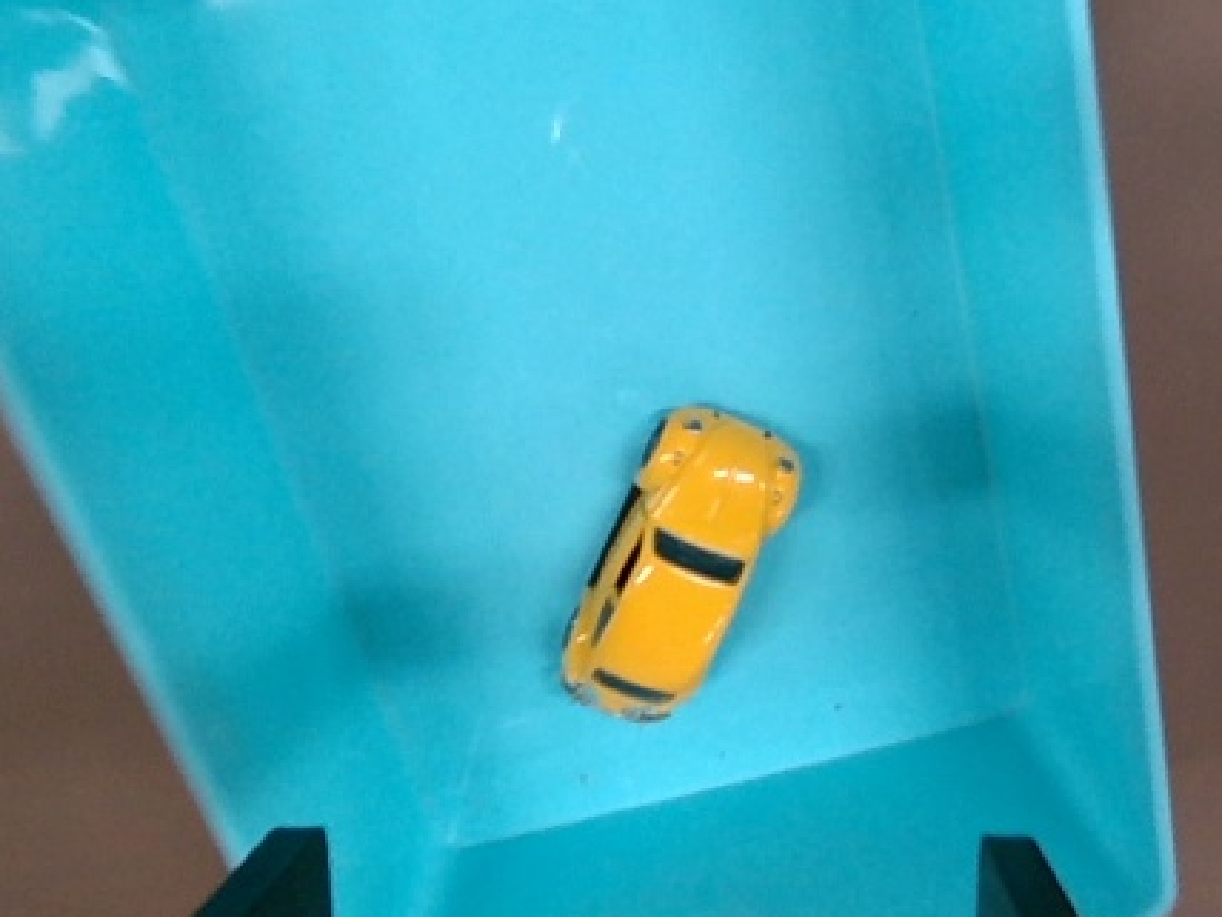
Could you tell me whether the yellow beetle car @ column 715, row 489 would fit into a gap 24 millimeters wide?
No

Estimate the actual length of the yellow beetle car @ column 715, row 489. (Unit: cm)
close to 10.3 centimeters

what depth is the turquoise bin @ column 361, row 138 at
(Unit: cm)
Close to 31.1 centimeters.

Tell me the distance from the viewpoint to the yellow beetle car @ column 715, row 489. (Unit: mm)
That's 336 millimeters.

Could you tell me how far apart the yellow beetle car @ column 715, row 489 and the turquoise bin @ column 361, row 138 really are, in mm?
They're about 143 millimeters apart.

